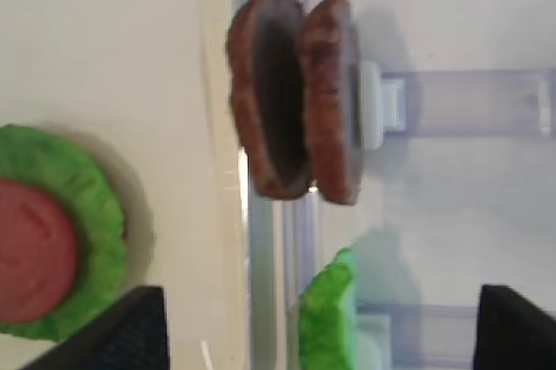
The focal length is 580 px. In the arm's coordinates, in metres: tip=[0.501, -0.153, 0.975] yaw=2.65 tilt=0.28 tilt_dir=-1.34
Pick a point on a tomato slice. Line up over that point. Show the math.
Tomato slice: pixel (7, 240)
Where the gripper would land: (386, 193)
Offset right in the picture ≈ -0.197 m
Offset up in the picture ≈ -0.027 m
Picture right, in the arm's axes = (cos(yaw), sin(yaw)) = (cos(2.65), sin(2.65)) = (-0.882, 0.472)
Picture up, in the arm's axes = (-sin(yaw), cos(yaw)) = (-0.472, -0.882)
Move = offset right × picture right + offset up × picture up = -0.197 × (-0.882, 0.472) + (-0.027) × (-0.472, -0.882) = (0.186, -0.069) m
New position = tip + move = (0.501, -0.153) + (0.186, -0.069) = (0.687, -0.222) m
Distance to move = √(0.186² + (-0.069)²) = 0.198 m
Lined up before moving (within 0.02 m)? 0.198 ≥ 0.02, so no
